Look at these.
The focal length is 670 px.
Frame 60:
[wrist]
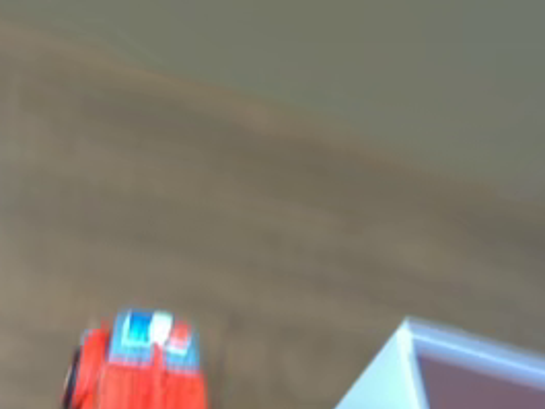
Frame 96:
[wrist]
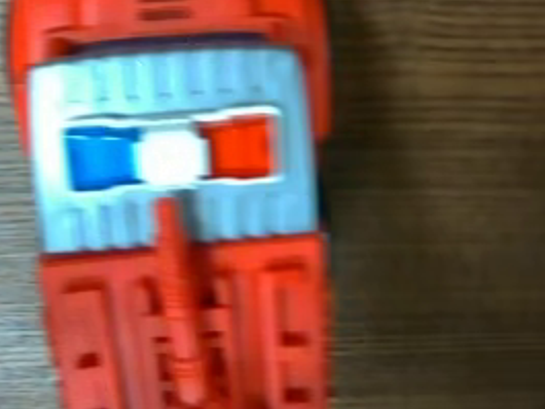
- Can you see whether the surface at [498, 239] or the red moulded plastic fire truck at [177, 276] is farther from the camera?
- the surface at [498, 239]
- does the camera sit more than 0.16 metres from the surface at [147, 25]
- no
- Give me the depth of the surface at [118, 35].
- 0.10 metres
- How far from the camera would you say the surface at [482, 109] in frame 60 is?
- 0.66 metres
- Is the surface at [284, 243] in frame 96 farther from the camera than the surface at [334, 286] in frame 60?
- no
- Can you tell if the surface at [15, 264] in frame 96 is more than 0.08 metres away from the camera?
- yes
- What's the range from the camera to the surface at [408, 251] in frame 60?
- 0.56 metres
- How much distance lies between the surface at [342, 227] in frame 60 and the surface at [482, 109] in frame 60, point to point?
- 0.22 metres
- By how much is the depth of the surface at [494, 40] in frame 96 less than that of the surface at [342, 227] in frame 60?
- 0.38 metres
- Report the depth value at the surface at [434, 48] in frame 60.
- 0.62 metres
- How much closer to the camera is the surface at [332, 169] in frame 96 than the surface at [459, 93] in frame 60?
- 0.48 metres
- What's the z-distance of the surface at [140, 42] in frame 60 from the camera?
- 0.61 metres
